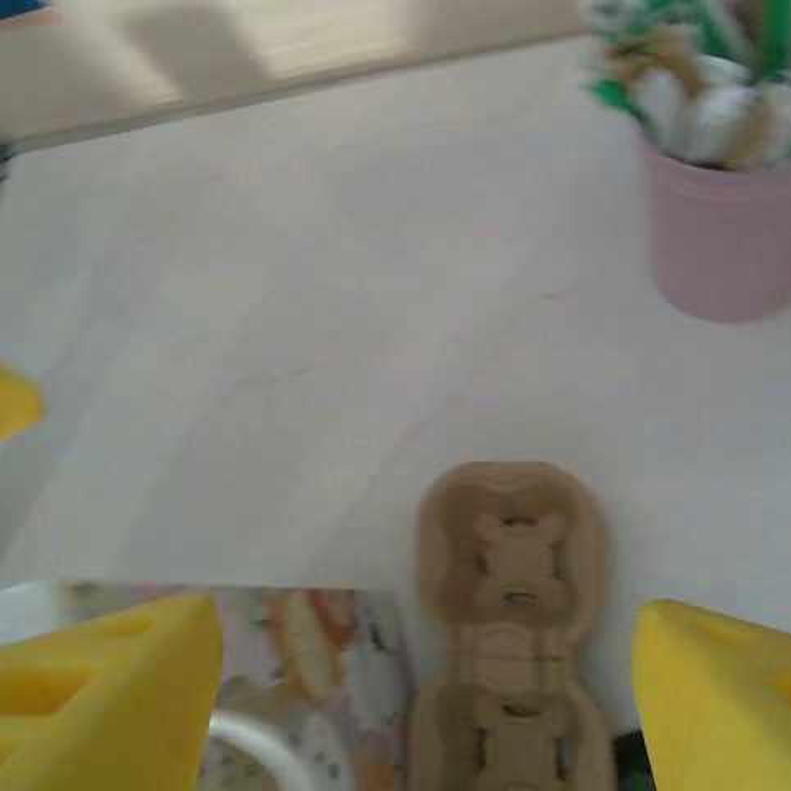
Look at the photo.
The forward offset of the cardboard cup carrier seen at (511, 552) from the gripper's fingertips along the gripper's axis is 9.8 inches.
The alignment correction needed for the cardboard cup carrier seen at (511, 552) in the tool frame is 2.2 inches right and 7.8 inches down.
